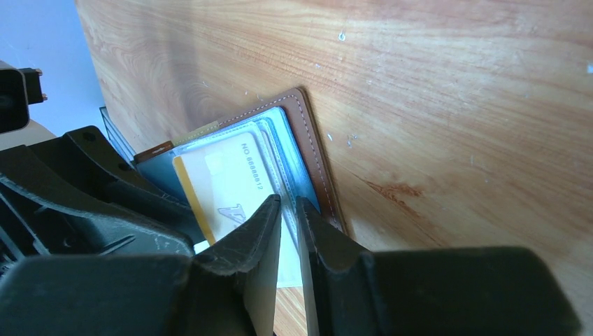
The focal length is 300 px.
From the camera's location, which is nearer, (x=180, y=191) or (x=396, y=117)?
(x=396, y=117)

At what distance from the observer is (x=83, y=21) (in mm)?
464

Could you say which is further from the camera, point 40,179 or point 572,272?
point 40,179

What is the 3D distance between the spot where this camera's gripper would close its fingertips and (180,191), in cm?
7.6

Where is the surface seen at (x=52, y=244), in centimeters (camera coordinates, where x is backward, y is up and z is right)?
(-16.7, -4.4, -13.6)

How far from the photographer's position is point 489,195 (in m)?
0.086

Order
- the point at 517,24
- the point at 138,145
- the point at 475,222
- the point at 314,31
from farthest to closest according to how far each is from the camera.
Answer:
the point at 138,145, the point at 314,31, the point at 475,222, the point at 517,24

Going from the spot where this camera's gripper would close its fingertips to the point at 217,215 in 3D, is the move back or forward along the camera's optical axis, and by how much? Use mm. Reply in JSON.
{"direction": "forward", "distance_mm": 19}

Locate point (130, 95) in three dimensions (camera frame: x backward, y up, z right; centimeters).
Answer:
(-38.8, 9.2, -21.2)

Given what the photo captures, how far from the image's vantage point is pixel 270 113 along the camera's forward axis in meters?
0.140

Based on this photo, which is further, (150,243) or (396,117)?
(150,243)

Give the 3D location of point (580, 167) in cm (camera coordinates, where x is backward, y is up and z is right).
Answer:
(-6.8, 0.0, 6.6)

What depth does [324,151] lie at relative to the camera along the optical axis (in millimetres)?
134

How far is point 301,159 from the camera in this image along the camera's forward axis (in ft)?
0.458

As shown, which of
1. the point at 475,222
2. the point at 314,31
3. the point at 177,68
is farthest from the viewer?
the point at 177,68

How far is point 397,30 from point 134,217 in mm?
158

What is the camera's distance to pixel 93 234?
0.567ft

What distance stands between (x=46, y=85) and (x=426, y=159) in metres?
0.671

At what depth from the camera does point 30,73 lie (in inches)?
7.43

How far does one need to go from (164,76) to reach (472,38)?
9.88 inches

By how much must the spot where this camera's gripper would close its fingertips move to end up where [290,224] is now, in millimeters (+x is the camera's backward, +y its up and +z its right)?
(-6, -12, 4)

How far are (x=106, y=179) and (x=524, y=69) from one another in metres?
0.210

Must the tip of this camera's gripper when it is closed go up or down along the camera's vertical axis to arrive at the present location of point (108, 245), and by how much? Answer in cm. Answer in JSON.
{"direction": "down", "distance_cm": 2.8}

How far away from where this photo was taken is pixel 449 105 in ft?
0.283

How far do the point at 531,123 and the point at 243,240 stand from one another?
0.266 ft

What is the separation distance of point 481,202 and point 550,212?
16 millimetres

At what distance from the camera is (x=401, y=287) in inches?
1.24
